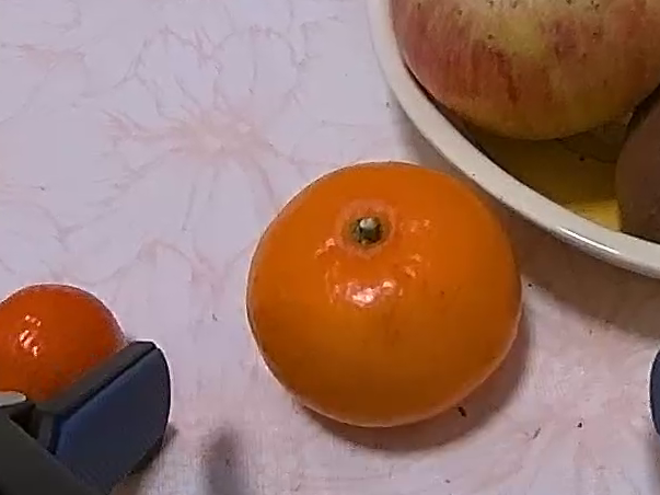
Using the large orange at <384, 291> as the origin, is the big apple at <541, 7> up or down along the image's vertical axis?
(A) up (B) down
(A) up
Is the large orange at <384, 291> narrow enough for the fingers, given they open to 3.6cm?
(A) Yes (B) No
(B) No
From the camera's view, compared with the large orange at <384, 291>, is the big apple at <541, 7> right or left?
(A) right (B) left
(A) right
